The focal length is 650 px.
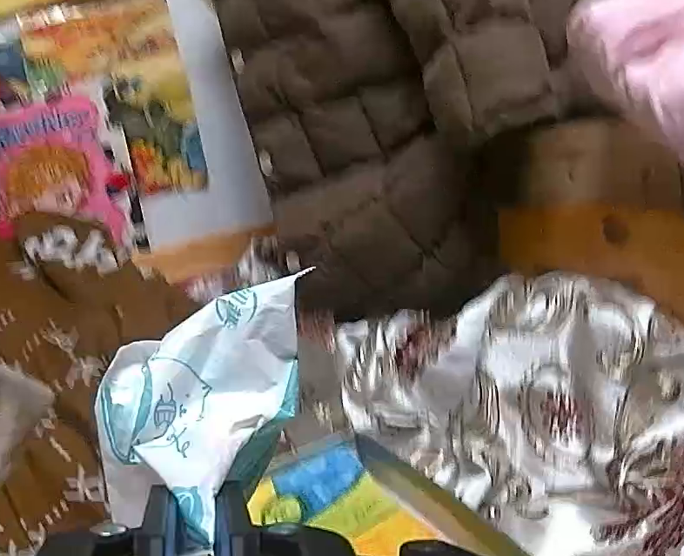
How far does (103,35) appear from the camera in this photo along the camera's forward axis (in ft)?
3.37

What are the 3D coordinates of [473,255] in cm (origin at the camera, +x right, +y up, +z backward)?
(14.2, 2.6, -68.6)

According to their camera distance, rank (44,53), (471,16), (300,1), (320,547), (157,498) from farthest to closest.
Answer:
(44,53), (300,1), (471,16), (157,498), (320,547)

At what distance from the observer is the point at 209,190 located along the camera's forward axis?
111.5cm

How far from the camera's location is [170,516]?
10.8 cm

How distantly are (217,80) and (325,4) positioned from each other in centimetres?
42.2

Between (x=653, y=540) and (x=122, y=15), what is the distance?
1.11 m

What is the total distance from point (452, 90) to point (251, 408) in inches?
20.17

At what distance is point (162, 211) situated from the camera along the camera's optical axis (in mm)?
1088

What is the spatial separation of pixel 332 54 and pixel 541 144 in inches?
11.04

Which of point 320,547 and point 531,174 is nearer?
point 320,547

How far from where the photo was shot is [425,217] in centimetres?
70.9

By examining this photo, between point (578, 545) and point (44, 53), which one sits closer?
point (578, 545)

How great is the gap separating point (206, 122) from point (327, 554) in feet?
3.57

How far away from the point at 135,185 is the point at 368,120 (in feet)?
1.64

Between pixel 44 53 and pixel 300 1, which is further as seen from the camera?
pixel 44 53

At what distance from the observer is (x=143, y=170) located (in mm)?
1072

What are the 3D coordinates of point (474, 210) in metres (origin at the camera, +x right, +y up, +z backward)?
(0.145, 0.074, -0.689)

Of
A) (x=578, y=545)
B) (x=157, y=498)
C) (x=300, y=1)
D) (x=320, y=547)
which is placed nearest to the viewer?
(x=320, y=547)

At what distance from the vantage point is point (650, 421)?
0.29 m

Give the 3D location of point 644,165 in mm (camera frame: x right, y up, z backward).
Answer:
(249, 95, -481)

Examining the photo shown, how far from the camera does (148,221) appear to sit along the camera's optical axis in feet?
3.55

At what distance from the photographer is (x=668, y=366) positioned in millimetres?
313
